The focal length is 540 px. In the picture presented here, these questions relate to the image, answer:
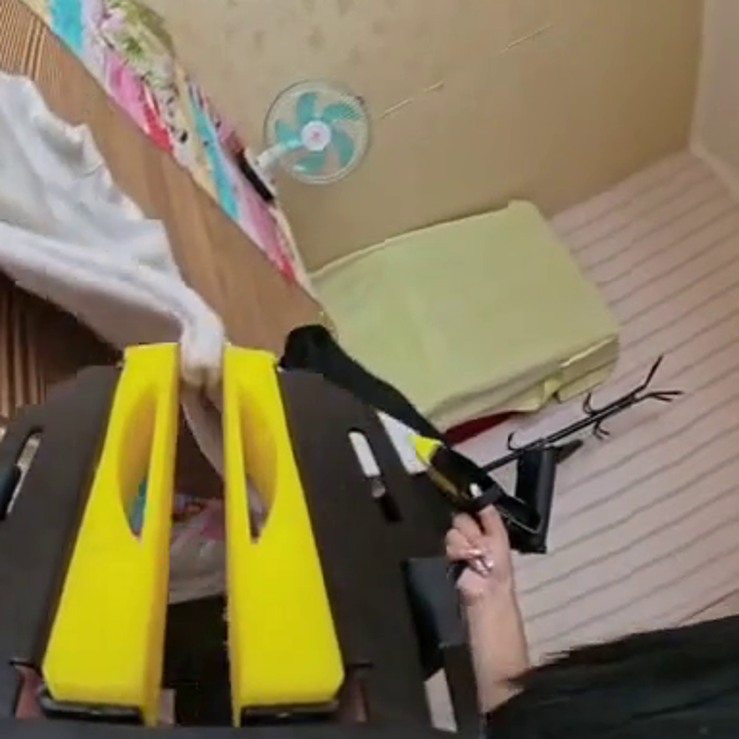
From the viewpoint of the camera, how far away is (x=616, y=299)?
2.58 metres

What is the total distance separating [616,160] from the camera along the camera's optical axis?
2567mm

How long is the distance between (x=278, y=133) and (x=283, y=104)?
9.9 centimetres

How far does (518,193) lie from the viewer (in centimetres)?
254.7

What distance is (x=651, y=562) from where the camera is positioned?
2221 millimetres

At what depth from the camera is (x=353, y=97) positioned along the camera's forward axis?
5.301ft

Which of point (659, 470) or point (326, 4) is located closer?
point (326, 4)

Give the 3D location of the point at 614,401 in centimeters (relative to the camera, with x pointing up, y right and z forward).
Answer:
(-14.1, 112.7, 242.4)

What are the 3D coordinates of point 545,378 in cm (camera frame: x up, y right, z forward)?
(-3.8, 78.0, 239.5)

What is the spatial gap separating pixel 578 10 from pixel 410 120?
0.81m

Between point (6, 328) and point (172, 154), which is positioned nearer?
point (6, 328)

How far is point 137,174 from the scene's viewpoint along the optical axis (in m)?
0.82

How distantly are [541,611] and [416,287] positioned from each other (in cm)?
152.7

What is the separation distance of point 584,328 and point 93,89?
2.10m

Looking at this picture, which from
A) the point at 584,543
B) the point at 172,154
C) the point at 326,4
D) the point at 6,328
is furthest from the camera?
the point at 584,543

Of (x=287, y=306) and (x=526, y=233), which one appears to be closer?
(x=287, y=306)

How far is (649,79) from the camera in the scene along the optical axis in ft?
7.16

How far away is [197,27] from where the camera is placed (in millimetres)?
1414

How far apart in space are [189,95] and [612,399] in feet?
7.07

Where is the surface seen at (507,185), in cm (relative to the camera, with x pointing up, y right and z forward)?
(83.7, 67.1, 248.4)

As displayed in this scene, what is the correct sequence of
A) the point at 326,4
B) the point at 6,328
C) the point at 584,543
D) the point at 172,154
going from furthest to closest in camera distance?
the point at 584,543 → the point at 326,4 → the point at 172,154 → the point at 6,328

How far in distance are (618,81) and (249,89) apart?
162.4 cm

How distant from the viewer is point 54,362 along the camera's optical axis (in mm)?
409
